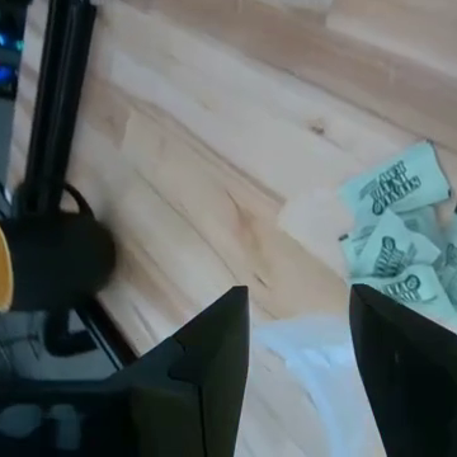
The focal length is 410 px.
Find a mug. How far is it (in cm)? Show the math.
Pixel: (47, 251)
Endpoints: (25, 215), (70, 306)
Size in pixels = sqrt((70 - 25)^2 + (306 - 215)^2) = 102 px
Real size: about 10.1 cm
Distance from the camera = focal length * real size / size in pixels = 410 * 10.1 / 102 = 40.6 cm
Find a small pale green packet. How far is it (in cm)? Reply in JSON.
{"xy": [413, 287], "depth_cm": 22.3}
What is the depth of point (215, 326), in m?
0.079
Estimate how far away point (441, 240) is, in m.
0.221
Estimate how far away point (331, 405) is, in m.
0.275
